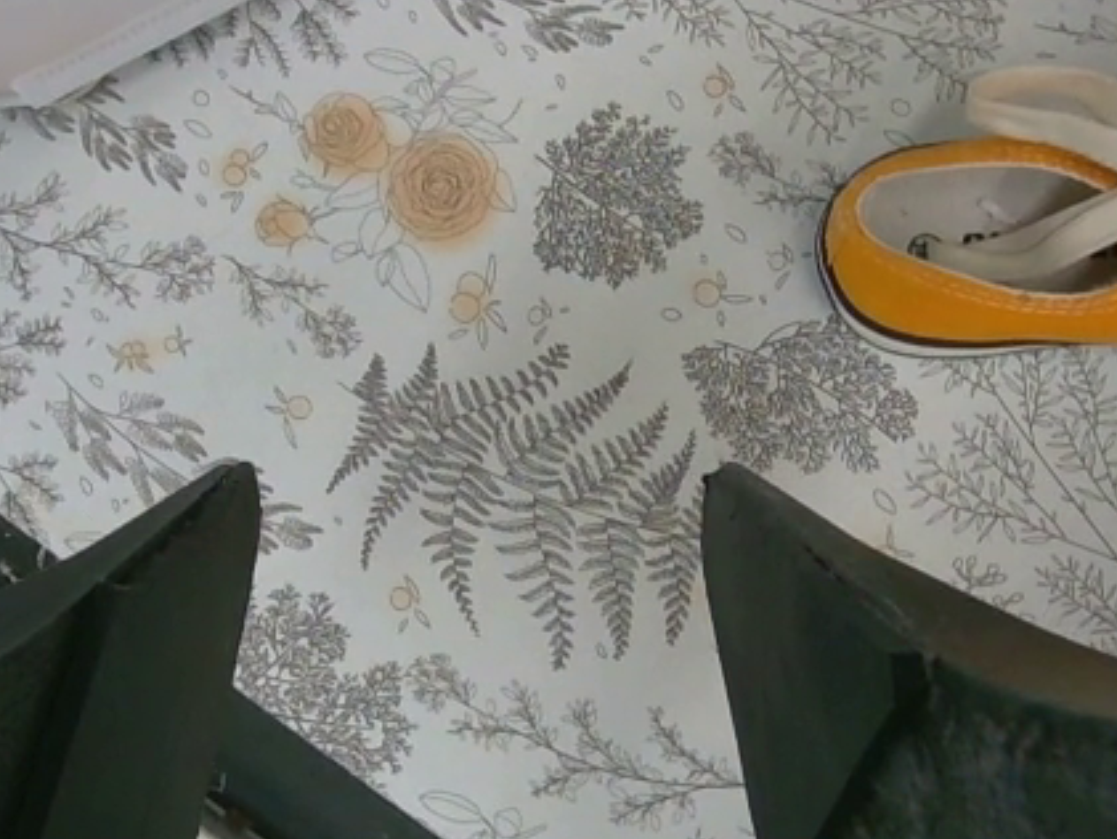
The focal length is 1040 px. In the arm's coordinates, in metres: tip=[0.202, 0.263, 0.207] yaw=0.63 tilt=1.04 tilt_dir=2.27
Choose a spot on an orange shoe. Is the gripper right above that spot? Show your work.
Orange shoe: at (1113, 216)
Going straight down, the gripper lands at: (562, 512)
Offset right in the picture ≈ 0.153 m
Offset up in the picture ≈ 0.076 m
Picture right, in the arm's axes = (cos(yaw), sin(yaw)) = (cos(0.63), sin(0.63)) = (0.808, 0.589)
Picture up, in the arm's axes = (-sin(yaw), cos(yaw)) = (-0.589, 0.808)
Move = offset right * picture right + offset up * picture up = 0.153 * (0.808, 0.589) + 0.076 * (-0.589, 0.808) = (0.079, 0.152) m
New position = tip + move = (0.202, 0.263) + (0.079, 0.152) = (0.281, 0.415) m
Length of the move = sqrt(0.079^2 + 0.152^2) = 0.171 m
Lined up (within 0.02 m)? 0.171 >= 0.02, so no
